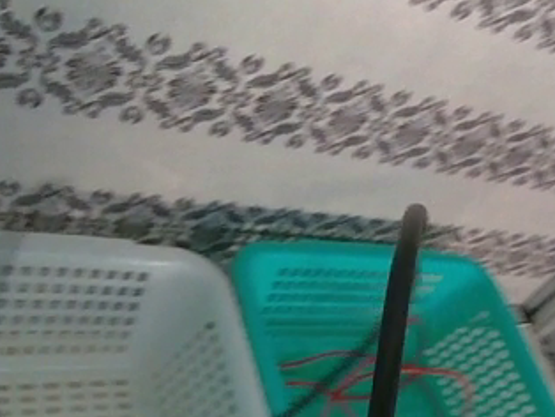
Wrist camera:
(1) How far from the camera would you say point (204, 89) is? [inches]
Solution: About 17.9 in from the camera.
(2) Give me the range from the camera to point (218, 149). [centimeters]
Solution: Close to 49.9 cm.
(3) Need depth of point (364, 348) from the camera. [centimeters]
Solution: The camera is 62.6 cm from point (364, 348).
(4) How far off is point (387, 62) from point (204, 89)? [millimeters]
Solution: The distance is about 124 mm.
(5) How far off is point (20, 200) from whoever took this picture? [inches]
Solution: It's about 19.2 in away.
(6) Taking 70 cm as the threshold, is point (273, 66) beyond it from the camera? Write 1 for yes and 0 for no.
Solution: 0
